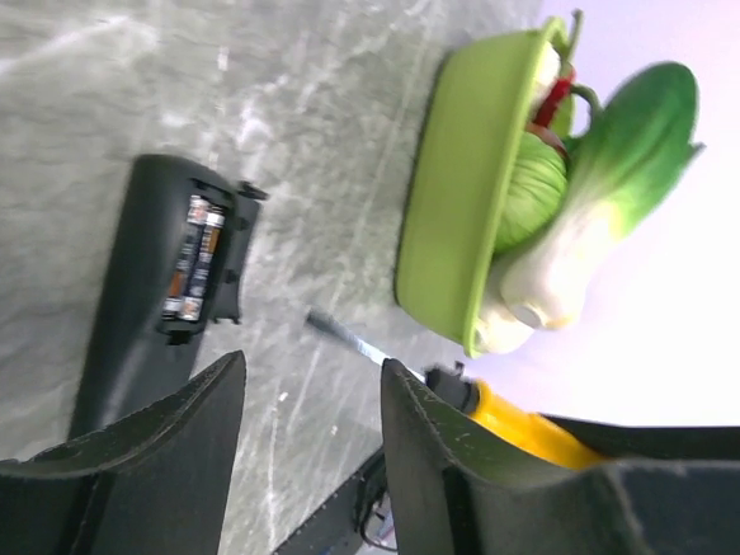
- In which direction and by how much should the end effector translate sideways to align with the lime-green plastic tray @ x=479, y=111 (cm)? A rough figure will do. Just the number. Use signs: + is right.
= +11
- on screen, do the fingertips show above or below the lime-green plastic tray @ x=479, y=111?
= below
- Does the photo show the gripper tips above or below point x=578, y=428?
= above
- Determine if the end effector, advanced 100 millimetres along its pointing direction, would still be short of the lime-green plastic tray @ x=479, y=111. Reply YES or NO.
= YES
